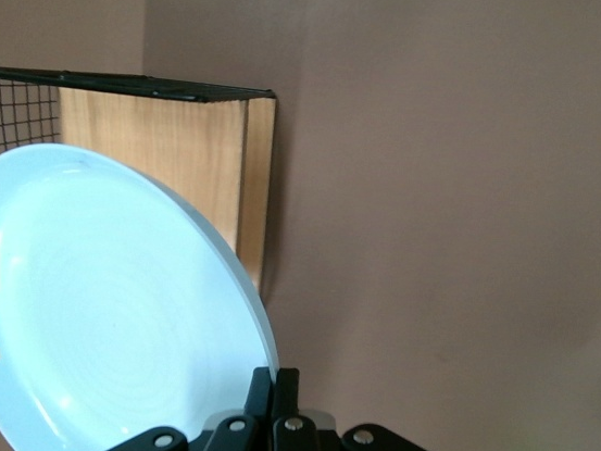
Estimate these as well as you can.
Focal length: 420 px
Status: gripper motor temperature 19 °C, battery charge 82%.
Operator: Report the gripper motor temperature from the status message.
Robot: 19 °C
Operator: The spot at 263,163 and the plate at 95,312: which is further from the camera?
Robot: spot at 263,163
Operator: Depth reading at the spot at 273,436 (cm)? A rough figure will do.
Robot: 11
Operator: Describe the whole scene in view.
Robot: A shiny pale blue plate or shallow dish fills the lower left, with black gripper parts at the bottom edge. Behind it is a light wooden block or box, with black wire mesh beside it and a black edge along the top. The rest of the view is a plain brownish-grey surface.
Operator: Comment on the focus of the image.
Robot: Slightly soft, but mostly clear.
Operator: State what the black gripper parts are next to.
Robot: The black gripper parts are next to the rim of the pale blue dish.
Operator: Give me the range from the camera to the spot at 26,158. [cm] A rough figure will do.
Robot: 16
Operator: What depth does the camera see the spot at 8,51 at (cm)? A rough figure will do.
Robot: 49
